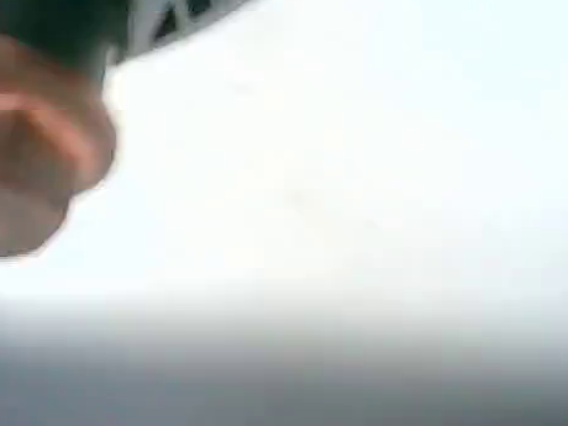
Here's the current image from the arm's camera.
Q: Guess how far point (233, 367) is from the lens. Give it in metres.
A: Roughly 0.218 m from the viewpoint.
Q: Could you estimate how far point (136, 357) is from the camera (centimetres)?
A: Close to 21.0 cm.
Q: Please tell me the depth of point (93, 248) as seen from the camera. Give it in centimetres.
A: I'd estimate 23.3 cm.
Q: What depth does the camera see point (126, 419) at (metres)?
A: Roughly 0.195 m.
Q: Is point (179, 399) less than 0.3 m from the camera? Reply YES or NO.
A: YES
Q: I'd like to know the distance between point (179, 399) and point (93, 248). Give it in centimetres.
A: Looks like 7.4 cm.
